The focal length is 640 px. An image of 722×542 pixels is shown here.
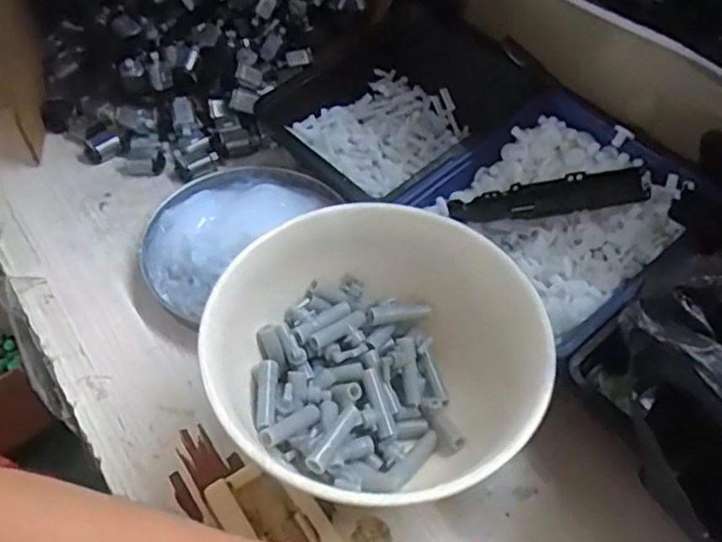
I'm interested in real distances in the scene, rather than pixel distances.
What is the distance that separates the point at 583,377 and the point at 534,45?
0.246 meters

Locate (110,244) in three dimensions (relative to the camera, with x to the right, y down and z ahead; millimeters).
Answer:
(-179, -19, 455)

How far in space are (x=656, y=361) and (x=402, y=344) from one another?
5.52 inches

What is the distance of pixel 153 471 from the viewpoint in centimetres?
35.0

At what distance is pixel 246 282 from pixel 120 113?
0.250m

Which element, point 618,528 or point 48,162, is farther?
point 48,162

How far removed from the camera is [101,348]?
40.1cm

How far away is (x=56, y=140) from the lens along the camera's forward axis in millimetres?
519

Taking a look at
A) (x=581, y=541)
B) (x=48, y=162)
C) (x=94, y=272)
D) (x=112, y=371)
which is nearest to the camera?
(x=581, y=541)

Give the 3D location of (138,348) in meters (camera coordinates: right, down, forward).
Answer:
(-0.141, 0.049, 0.404)

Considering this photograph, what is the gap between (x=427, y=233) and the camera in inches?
14.42

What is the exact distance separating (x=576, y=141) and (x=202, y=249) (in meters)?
0.265

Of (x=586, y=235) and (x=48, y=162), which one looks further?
(x=48, y=162)

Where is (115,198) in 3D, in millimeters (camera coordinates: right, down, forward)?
(-187, -55, 485)

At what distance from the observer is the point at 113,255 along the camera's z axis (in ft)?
1.473

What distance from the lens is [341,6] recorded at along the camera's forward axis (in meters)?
0.562

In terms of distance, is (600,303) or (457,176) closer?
(600,303)

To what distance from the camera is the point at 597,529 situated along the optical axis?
343 millimetres

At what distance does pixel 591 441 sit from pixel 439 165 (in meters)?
0.194

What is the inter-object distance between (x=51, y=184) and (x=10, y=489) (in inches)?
11.04

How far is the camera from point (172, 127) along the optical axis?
0.502 metres

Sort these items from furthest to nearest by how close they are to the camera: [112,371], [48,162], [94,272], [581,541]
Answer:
[48,162] > [94,272] > [112,371] > [581,541]

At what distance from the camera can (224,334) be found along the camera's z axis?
326 millimetres
